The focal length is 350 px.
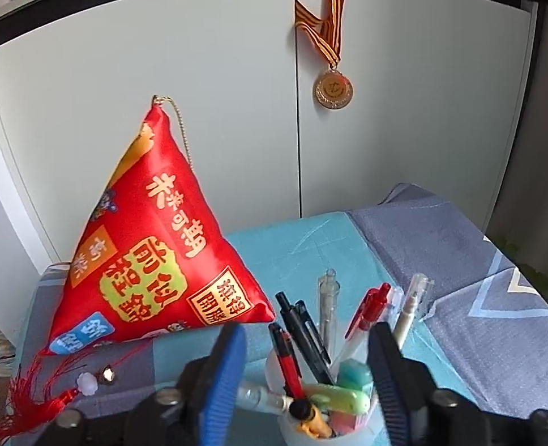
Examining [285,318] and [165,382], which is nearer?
[285,318]

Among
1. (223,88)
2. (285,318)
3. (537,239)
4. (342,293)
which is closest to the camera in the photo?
(285,318)

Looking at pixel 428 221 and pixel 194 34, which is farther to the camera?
pixel 194 34

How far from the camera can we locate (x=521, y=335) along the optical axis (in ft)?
0.880

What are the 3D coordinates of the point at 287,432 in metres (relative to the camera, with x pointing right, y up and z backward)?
(0.005, -0.120, -0.174)

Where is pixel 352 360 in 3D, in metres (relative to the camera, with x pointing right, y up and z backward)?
(0.044, -0.078, -0.184)

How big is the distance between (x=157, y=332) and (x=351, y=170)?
500mm

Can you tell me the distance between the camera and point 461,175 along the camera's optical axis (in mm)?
724

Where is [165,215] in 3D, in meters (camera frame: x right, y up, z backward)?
(-0.081, 0.007, -0.251)

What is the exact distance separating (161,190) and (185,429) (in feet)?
0.683

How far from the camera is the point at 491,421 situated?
0.201 ft

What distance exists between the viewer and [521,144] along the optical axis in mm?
711

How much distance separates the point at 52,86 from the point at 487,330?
2.219ft

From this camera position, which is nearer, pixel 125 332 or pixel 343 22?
pixel 125 332

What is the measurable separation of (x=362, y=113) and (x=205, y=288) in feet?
1.512

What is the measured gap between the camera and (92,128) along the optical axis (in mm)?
508

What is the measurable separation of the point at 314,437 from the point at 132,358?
8.38 inches

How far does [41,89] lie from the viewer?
1.456 feet

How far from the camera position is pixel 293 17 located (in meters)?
0.473

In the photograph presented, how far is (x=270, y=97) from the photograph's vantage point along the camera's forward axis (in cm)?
54.6

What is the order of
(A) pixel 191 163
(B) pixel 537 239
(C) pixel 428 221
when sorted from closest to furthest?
(C) pixel 428 221, (A) pixel 191 163, (B) pixel 537 239

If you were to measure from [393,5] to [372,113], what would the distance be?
20.5cm

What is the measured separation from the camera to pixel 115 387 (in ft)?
0.876
